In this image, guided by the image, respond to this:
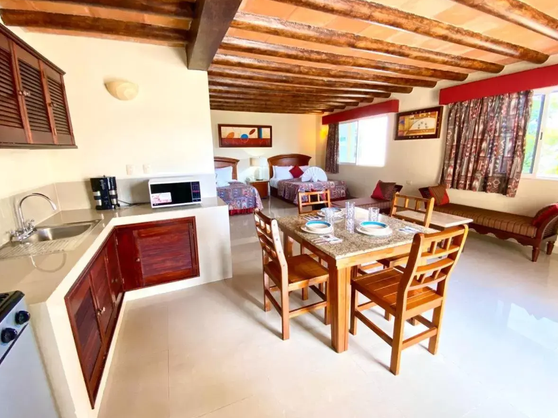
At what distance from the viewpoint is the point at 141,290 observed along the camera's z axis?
2389 mm

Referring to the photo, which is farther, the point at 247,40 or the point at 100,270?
the point at 247,40

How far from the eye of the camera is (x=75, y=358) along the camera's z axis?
1.18 m

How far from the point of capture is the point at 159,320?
209 cm

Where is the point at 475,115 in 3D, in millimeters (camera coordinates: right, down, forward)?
(2909, -1401, 3740)

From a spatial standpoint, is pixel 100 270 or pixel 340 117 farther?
pixel 340 117

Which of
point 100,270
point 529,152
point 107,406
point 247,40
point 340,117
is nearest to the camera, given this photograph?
point 107,406

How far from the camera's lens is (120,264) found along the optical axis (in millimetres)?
2211

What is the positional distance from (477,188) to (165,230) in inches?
171

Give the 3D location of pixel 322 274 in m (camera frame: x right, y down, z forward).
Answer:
(0.32, 0.49, 1.90)

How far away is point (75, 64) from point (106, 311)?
2.18 m

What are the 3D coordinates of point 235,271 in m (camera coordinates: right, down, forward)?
(-0.50, 0.71, 2.88)

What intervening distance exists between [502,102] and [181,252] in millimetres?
4552

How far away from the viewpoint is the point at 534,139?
332 centimetres

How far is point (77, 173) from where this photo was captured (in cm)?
236

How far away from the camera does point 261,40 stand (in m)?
2.44

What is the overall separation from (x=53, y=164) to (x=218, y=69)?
2103mm

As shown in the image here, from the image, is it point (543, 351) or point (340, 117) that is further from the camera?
point (340, 117)

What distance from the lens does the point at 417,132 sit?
4587mm

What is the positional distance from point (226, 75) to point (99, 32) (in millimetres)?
1554

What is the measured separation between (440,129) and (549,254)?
2.25 metres

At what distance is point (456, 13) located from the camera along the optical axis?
6.69 ft

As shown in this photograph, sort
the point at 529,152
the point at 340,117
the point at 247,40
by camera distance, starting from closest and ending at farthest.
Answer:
the point at 247,40
the point at 529,152
the point at 340,117
